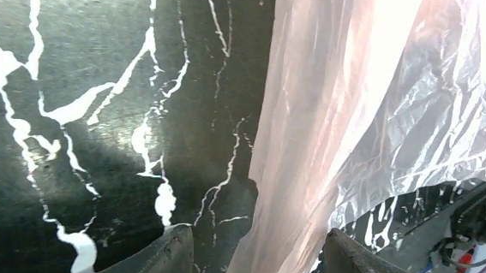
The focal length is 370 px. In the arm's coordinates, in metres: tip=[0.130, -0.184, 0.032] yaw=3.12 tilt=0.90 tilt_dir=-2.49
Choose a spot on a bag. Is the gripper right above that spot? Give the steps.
Bag: pixel (291, 238)
Spot straight below the gripper: (222, 216)
Error right in the picture: about 0.012 m
Error up in the picture: about -0.004 m
Picture right, in the arm's axes = (cos(yaw), sin(yaw)) = (cos(3.12), sin(3.12)) = (-1.000, 0.022)
Picture up, in the arm's axes = (-sin(yaw), cos(yaw)) = (-0.022, -1.000)
Move = error right * picture right + error up * picture up = 0.012 * (-1.000, 0.022) + (-0.004) * (-0.022, -1.000) = (-0.012, 0.004) m
Target = tip + move = (0.130, -0.184) + (-0.012, 0.004) = (0.118, -0.180) m
Distance to move = sqrt((-0.012)^2 + 0.004^2) = 0.013 m
Lined up (within 0.02 m)? 0.013 < 0.02, so yes
